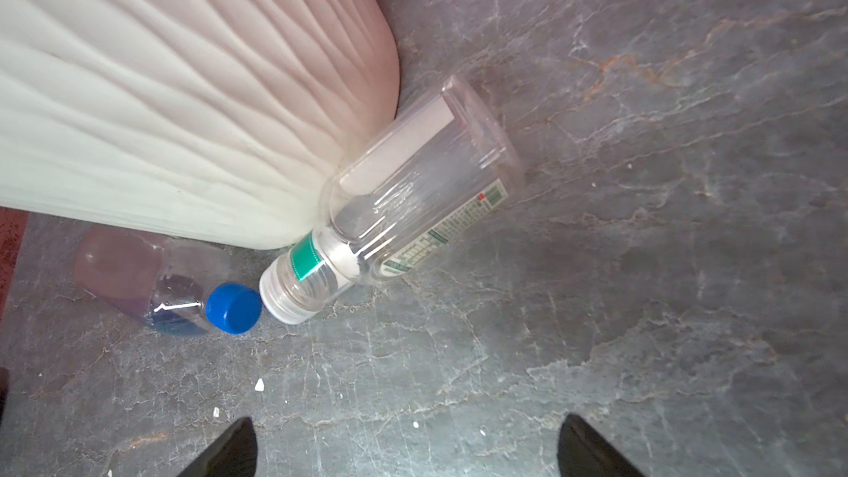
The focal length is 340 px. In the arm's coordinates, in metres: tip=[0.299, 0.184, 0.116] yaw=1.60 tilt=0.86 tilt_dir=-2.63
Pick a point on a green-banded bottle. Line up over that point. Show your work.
Green-banded bottle: pixel (412, 193)
Spot straight below the gripper: (491, 389)
Error right in the image: about -0.017 m
Error up in the image: about 0.088 m
Image right, in the arm's axes = (cos(yaw), sin(yaw)) = (cos(1.60), sin(1.60)) = (-0.029, 1.000)
Image up, in the arm's axes = (-sin(yaw), cos(yaw)) = (-1.000, -0.029)
Move = error right * image right + error up * image up = -0.017 * (-0.029, 1.000) + 0.088 * (-1.000, -0.029) = (-0.088, -0.020) m
New position = tip + move = (0.299, 0.184) + (-0.088, -0.020) = (0.211, 0.164) m
Length of the move = sqrt((-0.088)^2 + (-0.020)^2) = 0.090 m
Lined up to begin with (within 0.02 m)? 0.090 >= 0.02, so no
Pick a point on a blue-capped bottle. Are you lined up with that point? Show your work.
Blue-capped bottle: pixel (169, 283)
Spot straight below the gripper: (491, 389)
Error right in the image: about -0.192 m
Error up in the image: about 0.059 m
Image right, in the arm's axes = (cos(yaw), sin(yaw)) = (cos(1.60), sin(1.60)) = (-0.029, 1.000)
Image up, in the arm's axes = (-sin(yaw), cos(yaw)) = (-1.000, -0.029)
Move = error right * image right + error up * image up = -0.192 * (-0.029, 1.000) + 0.059 * (-1.000, -0.029) = (-0.053, -0.194) m
New position = tip + move = (0.299, 0.184) + (-0.053, -0.194) = (0.246, -0.010) m
Length of the move = sqrt((-0.053)^2 + (-0.194)^2) = 0.201 m
Lined up (within 0.02 m)? 0.201 >= 0.02, so no
